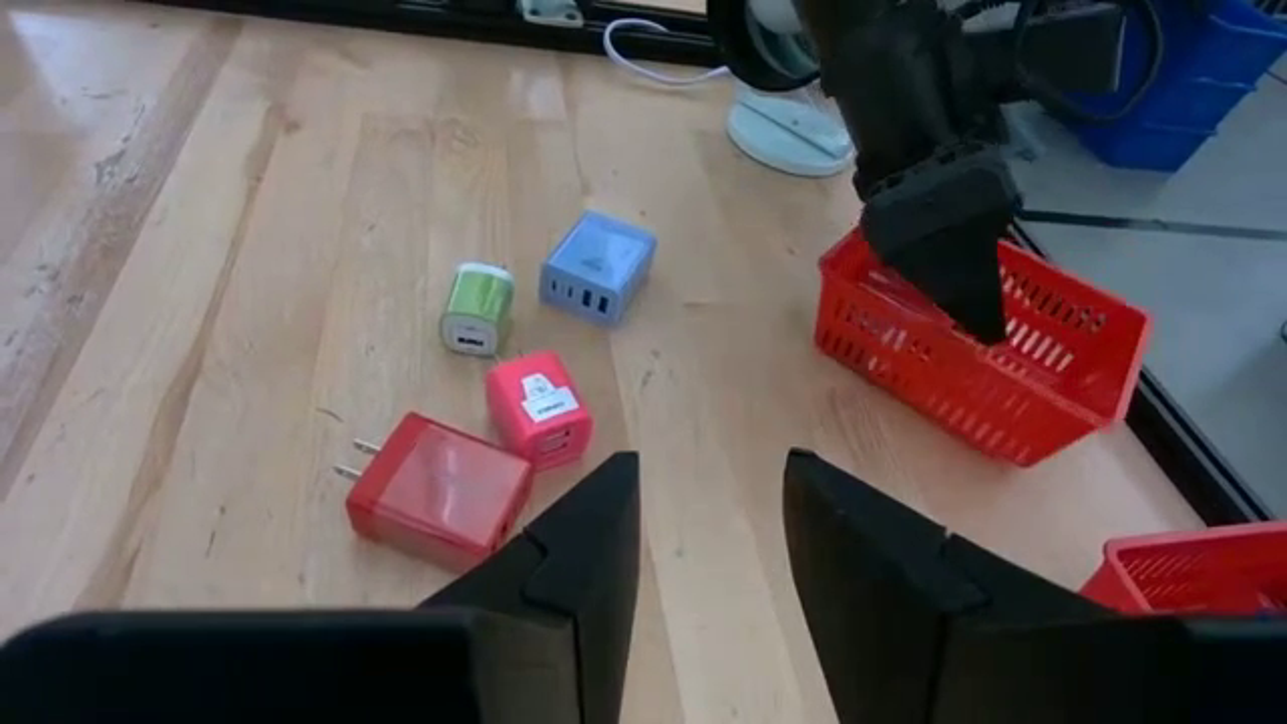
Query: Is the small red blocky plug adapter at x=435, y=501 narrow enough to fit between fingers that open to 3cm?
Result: No
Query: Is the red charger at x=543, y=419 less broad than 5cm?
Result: Yes
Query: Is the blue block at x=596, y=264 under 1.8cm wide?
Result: No
